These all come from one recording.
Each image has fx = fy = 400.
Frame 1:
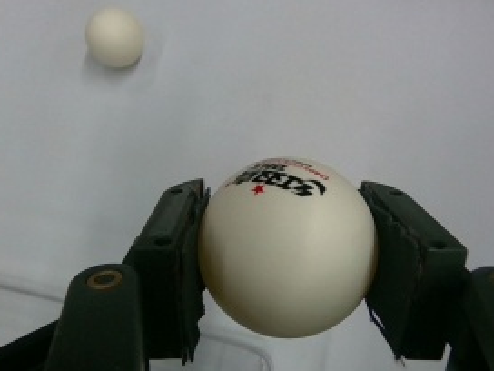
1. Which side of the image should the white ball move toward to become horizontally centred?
Right.
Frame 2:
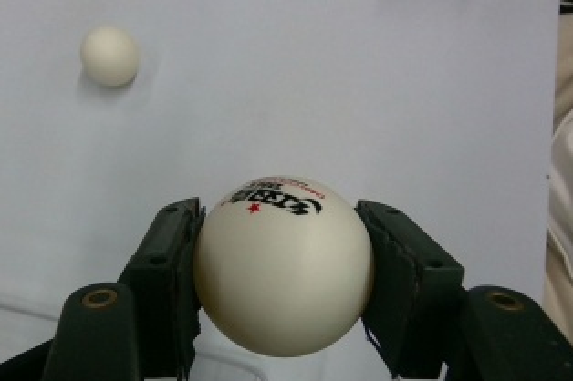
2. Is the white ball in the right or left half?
Left.
